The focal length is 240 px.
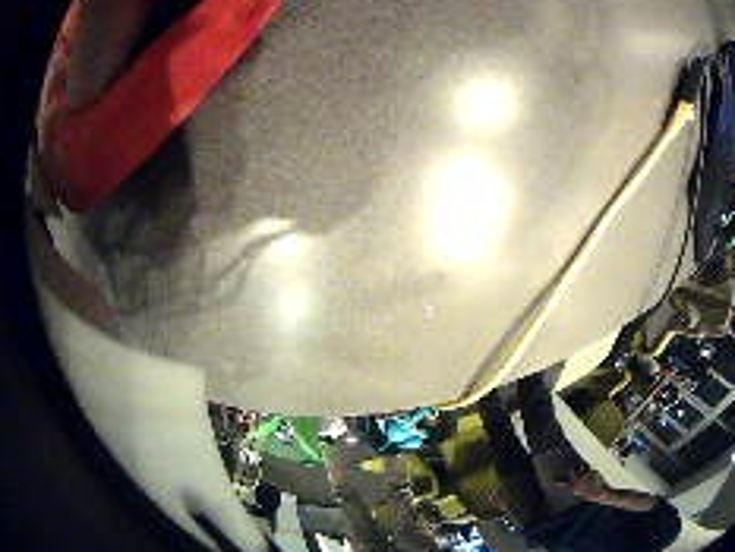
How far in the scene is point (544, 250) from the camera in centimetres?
9.0

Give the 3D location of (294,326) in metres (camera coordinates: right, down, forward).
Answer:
(-0.030, 0.021, 0.101)

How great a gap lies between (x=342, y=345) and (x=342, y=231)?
53 millimetres

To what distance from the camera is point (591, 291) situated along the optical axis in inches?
4.54

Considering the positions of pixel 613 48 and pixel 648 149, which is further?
pixel 648 149

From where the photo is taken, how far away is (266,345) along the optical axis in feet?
0.354

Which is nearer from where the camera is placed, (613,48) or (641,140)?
(613,48)

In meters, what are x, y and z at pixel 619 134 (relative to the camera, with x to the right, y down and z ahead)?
(0.122, -0.062, 0.056)

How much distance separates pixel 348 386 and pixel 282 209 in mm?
95

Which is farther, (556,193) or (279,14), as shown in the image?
(556,193)

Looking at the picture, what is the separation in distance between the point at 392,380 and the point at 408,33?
14.9 cm

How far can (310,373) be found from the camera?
0.393 feet

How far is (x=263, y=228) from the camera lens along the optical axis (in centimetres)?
7.8

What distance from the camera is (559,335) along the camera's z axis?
13.5cm

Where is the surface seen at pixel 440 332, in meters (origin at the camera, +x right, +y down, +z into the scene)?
(0.032, 0.028, 0.111)

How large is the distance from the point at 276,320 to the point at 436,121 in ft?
0.310

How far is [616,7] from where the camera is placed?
0.014 metres

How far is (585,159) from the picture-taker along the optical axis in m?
0.065

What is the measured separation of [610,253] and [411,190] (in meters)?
0.141

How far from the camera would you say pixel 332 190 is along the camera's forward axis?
0.071 metres

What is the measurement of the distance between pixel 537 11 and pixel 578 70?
0.032 meters
